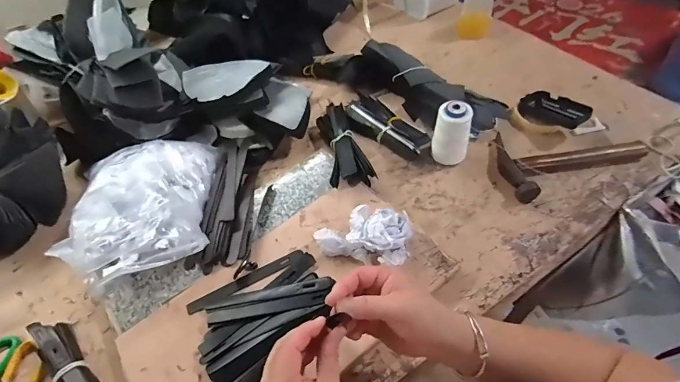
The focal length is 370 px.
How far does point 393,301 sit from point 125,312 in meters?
0.367

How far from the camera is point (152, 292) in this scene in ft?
1.637

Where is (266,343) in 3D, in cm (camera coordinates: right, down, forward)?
(-9.0, 18.4, 44.3)

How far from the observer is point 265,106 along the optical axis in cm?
64.5

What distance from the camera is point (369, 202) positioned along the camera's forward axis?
0.551 meters

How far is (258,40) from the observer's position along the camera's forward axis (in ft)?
2.393

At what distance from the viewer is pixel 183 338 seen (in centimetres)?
45.1

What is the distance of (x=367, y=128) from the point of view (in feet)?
2.154

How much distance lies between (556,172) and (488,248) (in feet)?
0.586

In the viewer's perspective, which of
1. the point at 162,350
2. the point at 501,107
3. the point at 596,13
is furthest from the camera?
the point at 596,13

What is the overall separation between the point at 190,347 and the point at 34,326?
0.210 m

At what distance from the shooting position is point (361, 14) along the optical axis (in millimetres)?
880

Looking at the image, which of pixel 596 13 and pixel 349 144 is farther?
pixel 596 13

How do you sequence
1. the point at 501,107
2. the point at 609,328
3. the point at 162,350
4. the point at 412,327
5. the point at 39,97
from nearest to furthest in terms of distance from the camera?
the point at 412,327, the point at 162,350, the point at 501,107, the point at 39,97, the point at 609,328

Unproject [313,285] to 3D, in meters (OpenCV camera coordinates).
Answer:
(-0.034, 0.119, 0.464)

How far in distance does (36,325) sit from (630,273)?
844mm

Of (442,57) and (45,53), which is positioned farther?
(442,57)

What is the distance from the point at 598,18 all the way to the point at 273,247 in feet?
7.223

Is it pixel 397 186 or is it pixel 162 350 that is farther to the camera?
pixel 397 186

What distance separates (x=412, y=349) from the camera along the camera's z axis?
0.342 metres

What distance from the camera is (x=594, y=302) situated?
63.1 centimetres

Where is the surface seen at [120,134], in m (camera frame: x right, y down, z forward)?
(-0.376, -0.097, 0.620)

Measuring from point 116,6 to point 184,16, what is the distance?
8.03 inches
